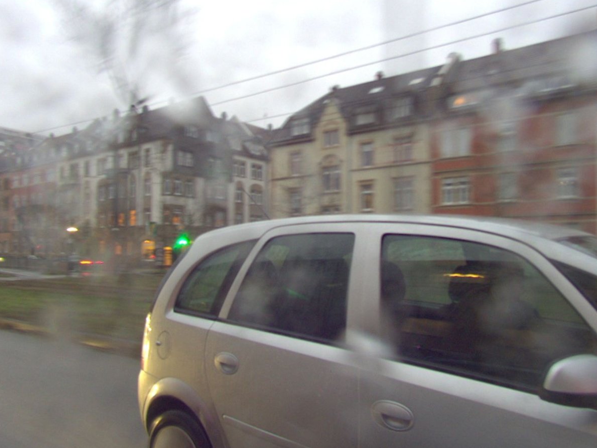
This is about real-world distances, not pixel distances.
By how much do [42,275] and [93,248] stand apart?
3553 cm

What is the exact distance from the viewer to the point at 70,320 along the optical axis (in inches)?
367

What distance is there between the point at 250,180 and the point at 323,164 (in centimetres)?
2693

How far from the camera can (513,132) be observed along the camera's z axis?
118 feet

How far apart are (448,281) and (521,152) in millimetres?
36799

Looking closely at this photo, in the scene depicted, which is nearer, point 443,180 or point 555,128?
point 555,128

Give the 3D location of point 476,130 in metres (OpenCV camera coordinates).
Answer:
(12.93, -6.56, 37.11)

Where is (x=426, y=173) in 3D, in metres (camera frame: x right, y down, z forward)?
(9.89, -3.80, 39.33)

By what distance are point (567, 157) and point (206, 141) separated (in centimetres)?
4242

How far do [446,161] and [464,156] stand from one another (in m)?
1.27

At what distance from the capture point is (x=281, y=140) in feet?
157

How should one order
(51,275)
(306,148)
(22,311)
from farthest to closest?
(306,148), (51,275), (22,311)

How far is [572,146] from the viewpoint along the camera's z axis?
3351 cm

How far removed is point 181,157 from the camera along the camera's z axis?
60.5 meters

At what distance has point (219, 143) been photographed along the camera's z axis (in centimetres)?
6562

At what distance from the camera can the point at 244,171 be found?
228 ft

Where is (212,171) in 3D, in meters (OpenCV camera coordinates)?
(-10.85, -6.45, 63.06)

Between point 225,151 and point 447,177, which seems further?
point 225,151

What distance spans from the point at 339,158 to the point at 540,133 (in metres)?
15.8

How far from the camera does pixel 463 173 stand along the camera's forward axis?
37.5 meters

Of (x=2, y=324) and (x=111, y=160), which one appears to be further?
(x=111, y=160)

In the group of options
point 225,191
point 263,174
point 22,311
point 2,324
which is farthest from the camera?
point 263,174

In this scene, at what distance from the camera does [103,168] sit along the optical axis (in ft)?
219
